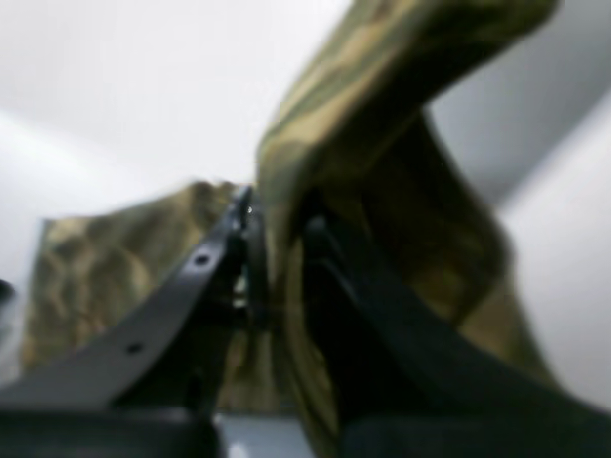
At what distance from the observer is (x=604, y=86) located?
24.1 centimetres

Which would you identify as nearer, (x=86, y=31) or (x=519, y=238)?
(x=519, y=238)

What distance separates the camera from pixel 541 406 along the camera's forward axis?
4.9cm

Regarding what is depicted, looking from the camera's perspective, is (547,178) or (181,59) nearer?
(547,178)

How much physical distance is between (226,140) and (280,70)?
81mm

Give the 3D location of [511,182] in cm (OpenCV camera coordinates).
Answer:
(13.7, -3.1, 24.4)

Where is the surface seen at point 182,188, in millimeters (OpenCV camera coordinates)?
(-112, -37, 309)

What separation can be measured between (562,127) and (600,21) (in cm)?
8.2

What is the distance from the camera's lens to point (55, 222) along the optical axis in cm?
35.5

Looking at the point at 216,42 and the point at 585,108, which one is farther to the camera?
the point at 216,42

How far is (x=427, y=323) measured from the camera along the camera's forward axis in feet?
0.219

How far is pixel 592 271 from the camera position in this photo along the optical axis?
0.219m

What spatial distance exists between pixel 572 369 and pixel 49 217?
0.468 metres

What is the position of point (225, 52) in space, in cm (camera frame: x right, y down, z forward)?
(-8.1, -17.8, 34.6)

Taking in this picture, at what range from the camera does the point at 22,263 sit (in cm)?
35.7

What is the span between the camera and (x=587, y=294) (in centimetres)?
21.7

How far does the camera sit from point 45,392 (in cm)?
4.6

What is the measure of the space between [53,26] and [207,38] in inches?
10.63

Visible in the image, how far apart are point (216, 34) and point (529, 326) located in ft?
1.219

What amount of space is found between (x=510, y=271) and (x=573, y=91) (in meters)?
0.132

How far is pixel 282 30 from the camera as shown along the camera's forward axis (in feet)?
1.089
